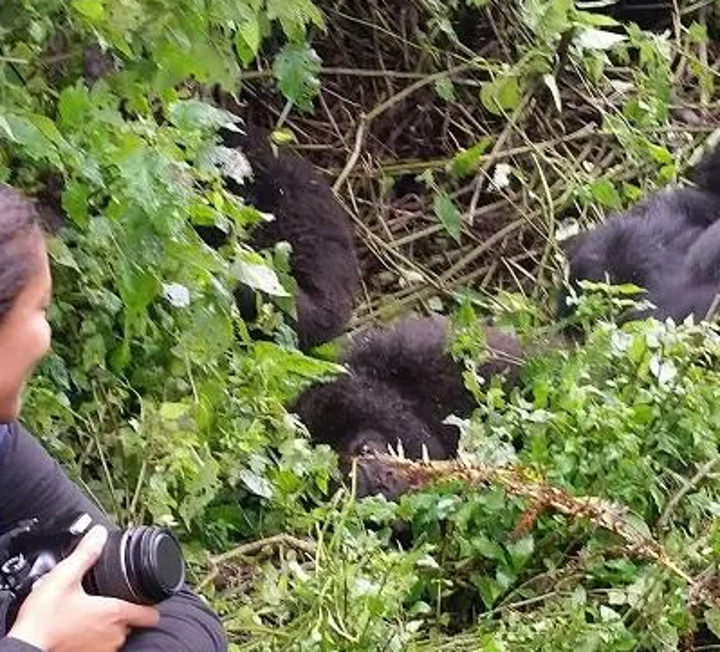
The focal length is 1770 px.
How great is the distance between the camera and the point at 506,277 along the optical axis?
4.56 meters

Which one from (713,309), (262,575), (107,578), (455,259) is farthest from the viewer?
(455,259)

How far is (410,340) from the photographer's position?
379 cm

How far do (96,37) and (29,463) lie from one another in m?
1.17

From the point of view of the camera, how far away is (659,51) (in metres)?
4.91

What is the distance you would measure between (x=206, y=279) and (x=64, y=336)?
0.27m

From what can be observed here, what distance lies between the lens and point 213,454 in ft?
9.91

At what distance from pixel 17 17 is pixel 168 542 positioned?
57.8 inches

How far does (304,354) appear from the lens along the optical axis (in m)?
3.48

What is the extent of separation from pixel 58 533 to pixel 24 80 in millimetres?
1206

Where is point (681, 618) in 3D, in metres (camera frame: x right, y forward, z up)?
(0.49, 2.66, -0.45)

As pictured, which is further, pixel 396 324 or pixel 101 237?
pixel 396 324

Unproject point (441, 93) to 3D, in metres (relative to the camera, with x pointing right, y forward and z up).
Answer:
(0.22, 4.73, 0.61)

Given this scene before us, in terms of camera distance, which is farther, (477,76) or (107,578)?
(477,76)

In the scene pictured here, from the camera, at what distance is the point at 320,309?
401cm

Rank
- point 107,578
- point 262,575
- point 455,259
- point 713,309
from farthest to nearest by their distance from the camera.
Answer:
point 455,259, point 713,309, point 262,575, point 107,578

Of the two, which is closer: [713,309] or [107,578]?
[107,578]

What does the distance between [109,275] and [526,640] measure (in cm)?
97

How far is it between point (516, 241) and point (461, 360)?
3.18ft

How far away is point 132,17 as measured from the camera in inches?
129

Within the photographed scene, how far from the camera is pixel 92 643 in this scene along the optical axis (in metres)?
2.06

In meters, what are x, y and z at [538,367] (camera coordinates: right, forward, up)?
(0.34, 3.40, -0.08)

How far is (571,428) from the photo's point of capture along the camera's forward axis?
3.09m
